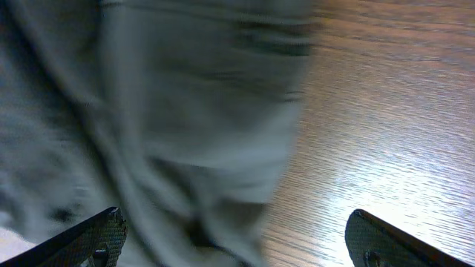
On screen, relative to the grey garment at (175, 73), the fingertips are lower.
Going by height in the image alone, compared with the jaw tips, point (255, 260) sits lower.
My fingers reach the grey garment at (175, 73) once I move 4.0cm to the left, 4.1cm up and 8.8cm forward.
